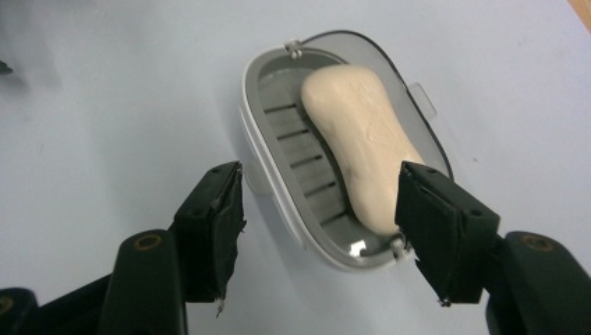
How far away does the grey slotted soap dish at <279, 126> sit from the point where this was shot? Roughly is fine. Write numbers in words. Answer: twenty centimetres
How far away does the surface at <98, 101> sit from the point where this was shot? Roughly is fine. Write numbers in words. Answer: twenty-one centimetres
How far away does the surface at <84, 73> sit from the point where this was shot? Roughly is fine. Write numbers in words. Answer: twenty-one centimetres
How far away does the surface at <266, 90> sit from the point where this was shot? Roughly is fine. Write numbers in words. Answer: twenty centimetres
How far away does the surface at <307, 85> sit from the point where this was shot? Roughly is fine. Write numbers in words. Answer: nineteen centimetres
